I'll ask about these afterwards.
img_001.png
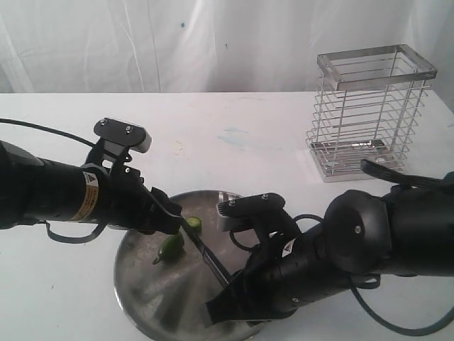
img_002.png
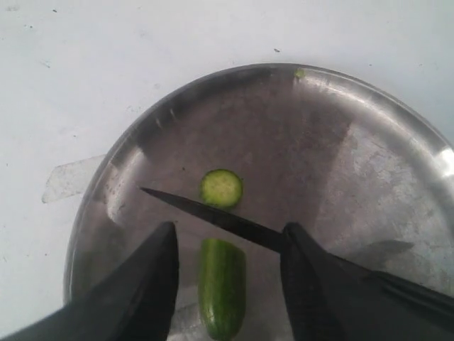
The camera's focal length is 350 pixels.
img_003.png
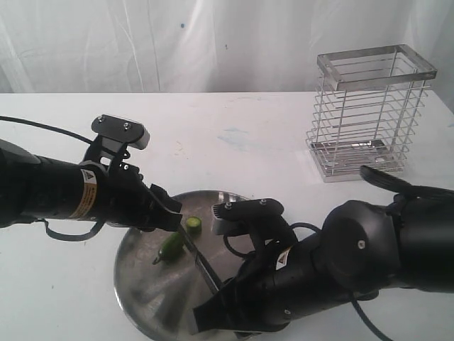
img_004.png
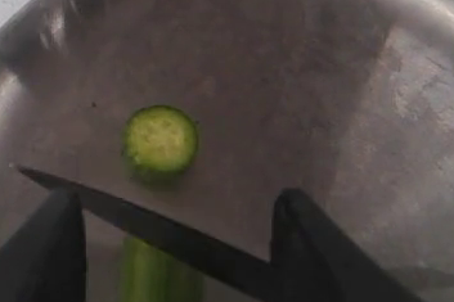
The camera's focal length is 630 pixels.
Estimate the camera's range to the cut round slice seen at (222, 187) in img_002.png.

19.9 centimeters

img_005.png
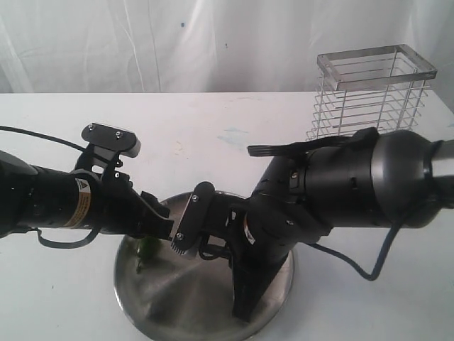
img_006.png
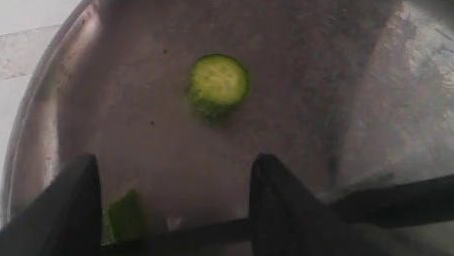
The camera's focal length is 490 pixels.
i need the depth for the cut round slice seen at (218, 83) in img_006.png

19.8 centimeters

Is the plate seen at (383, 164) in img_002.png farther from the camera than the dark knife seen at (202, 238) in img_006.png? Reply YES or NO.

YES

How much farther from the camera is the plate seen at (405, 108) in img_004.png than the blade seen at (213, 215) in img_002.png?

3.5 centimeters

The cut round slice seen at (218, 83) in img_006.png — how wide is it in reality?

2.7 centimeters

